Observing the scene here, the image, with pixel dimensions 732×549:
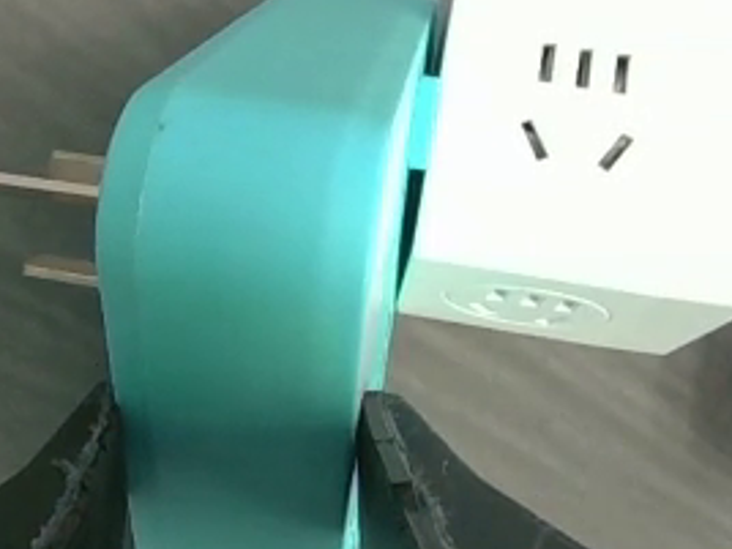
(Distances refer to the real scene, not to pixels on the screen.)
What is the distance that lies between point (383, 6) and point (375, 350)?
66mm

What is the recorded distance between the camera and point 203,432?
0.135 m

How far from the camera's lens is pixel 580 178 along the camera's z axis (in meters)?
0.177

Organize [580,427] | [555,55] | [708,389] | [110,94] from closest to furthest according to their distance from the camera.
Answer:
[555,55] → [110,94] → [580,427] → [708,389]

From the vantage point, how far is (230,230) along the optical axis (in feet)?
0.385

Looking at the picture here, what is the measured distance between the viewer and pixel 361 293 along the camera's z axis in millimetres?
121

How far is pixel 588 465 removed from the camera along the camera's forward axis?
0.296m

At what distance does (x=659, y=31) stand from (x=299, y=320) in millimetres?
95

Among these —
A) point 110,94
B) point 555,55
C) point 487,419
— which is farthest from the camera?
point 487,419

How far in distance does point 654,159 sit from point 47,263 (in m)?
0.107

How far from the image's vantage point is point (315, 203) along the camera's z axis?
0.386ft

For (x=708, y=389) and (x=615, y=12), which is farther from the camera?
(x=708, y=389)

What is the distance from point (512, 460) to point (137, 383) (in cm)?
16.3

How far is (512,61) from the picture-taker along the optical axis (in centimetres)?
18.0

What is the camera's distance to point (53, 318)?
197 mm

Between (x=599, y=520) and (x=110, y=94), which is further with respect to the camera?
(x=599, y=520)

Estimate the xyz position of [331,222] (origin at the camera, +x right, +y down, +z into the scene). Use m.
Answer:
(-0.004, -0.006, 0.118)

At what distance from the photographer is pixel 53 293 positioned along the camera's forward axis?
0.648ft

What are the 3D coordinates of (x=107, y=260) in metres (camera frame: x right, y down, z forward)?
(-0.029, -0.002, 0.119)

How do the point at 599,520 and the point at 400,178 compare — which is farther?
the point at 599,520

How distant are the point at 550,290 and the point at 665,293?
1.8 centimetres

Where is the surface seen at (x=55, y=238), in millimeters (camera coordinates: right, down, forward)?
(-59, -7, 199)

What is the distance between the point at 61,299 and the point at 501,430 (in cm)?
12.4
